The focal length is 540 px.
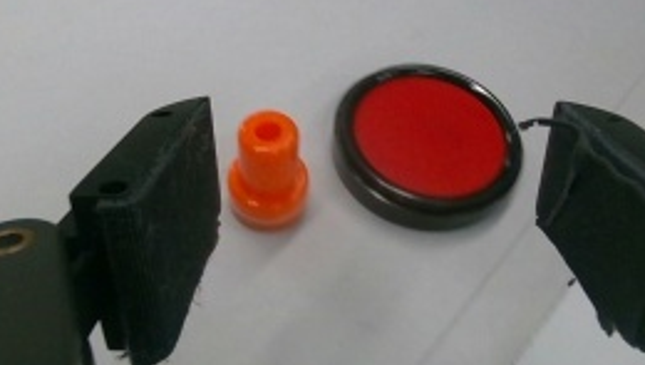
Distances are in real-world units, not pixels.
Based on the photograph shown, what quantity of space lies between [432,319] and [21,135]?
151 mm

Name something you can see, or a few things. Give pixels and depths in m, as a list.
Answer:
- small orange plastic stamp (266, 172): 0.162 m

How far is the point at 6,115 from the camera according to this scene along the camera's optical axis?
0.630ft

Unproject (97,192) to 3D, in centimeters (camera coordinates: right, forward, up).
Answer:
(-3.2, 7.7, -0.1)

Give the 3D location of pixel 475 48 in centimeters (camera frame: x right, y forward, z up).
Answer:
(6.9, 23.9, 6.0)

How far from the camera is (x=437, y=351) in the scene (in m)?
0.157

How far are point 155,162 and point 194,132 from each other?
0.69 inches

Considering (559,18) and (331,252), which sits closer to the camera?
(331,252)

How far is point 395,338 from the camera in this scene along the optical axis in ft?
0.519

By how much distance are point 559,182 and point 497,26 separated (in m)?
0.167

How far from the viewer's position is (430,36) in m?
0.241

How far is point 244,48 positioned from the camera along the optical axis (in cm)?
22.4

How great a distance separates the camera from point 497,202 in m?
0.177

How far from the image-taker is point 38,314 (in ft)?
0.202

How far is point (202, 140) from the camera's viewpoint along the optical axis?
4.15 inches

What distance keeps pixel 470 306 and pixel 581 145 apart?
3.28 inches

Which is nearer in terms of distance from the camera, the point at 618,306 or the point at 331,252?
the point at 618,306
